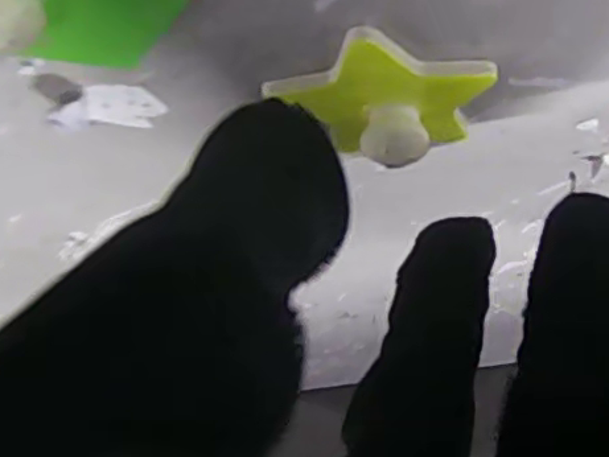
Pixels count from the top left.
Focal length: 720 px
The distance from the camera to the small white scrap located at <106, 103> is 15 centimetres.
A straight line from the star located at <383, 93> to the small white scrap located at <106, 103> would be 6 centimetres long.
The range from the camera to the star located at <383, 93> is 14 centimetres.
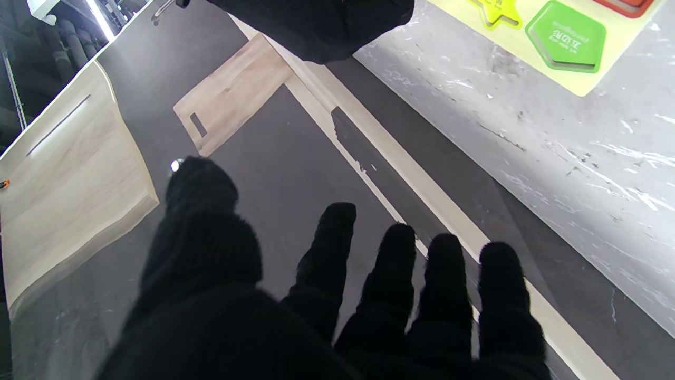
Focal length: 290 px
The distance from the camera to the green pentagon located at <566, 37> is 17 centimetres.
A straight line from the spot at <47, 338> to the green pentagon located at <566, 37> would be 103 centimetres long.
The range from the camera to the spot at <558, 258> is 42 centimetres.
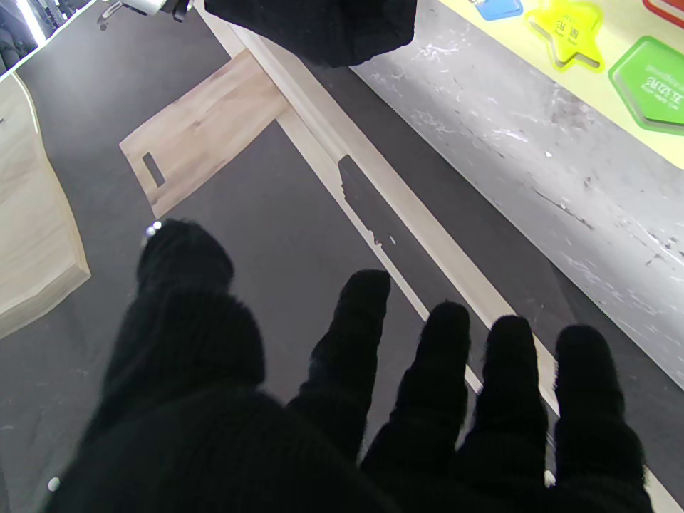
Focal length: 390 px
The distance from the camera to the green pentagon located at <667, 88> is 15 centimetres.
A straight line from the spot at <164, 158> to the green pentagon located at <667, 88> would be 73 centimetres long.
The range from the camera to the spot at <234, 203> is 66 centimetres.
